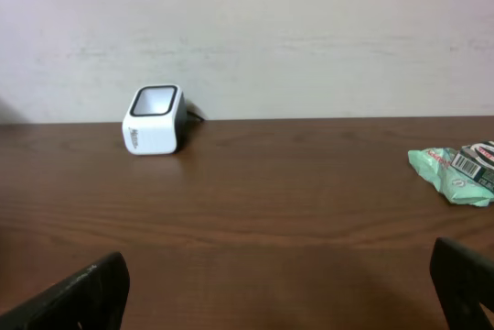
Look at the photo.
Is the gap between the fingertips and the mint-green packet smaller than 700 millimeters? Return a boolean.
true
